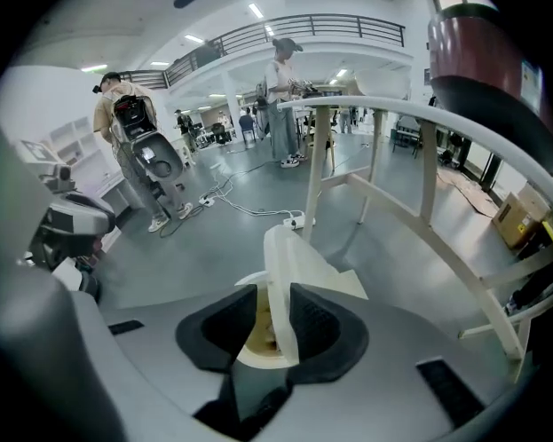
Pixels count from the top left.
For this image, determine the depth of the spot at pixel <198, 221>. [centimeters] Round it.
Roughly 120 cm.

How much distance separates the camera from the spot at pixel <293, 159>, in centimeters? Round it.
It's about 176 cm away.

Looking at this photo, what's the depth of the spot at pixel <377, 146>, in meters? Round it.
That's 0.52 m.

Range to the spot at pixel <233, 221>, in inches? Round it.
I'd say 44 in.

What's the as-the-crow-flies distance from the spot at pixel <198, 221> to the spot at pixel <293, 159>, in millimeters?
About 1435 mm.

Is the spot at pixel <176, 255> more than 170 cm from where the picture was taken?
No

